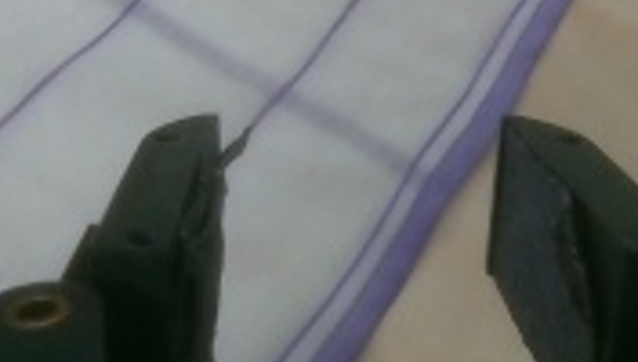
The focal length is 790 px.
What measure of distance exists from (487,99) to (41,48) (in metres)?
0.104

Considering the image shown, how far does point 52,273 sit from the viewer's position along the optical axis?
16.1 centimetres

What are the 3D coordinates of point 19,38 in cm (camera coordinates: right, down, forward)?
(-7.2, -3.4, 18.3)

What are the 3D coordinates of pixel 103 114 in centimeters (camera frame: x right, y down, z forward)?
(-4.9, -1.5, 17.6)

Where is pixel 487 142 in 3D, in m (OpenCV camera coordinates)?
(0.037, -0.009, 0.174)

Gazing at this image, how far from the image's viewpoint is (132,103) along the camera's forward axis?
0.581 ft

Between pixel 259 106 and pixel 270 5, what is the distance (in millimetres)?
28

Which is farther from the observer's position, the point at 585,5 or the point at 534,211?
the point at 585,5

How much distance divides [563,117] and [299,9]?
0.217 ft

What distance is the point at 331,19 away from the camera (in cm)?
18.7

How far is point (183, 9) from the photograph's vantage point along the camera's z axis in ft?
0.615

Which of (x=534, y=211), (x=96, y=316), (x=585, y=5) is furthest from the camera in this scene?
(x=585, y=5)

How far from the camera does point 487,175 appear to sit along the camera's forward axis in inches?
6.74

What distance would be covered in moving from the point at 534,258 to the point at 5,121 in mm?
129

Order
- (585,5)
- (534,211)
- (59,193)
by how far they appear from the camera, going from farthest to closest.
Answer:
1. (585,5)
2. (59,193)
3. (534,211)

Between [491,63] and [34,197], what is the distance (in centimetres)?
10.6

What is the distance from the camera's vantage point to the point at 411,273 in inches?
6.39

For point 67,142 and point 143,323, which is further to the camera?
point 67,142

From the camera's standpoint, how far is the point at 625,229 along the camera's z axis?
74mm

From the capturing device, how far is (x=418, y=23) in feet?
0.612

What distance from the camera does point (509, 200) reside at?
3.79 inches

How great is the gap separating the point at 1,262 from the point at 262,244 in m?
0.054
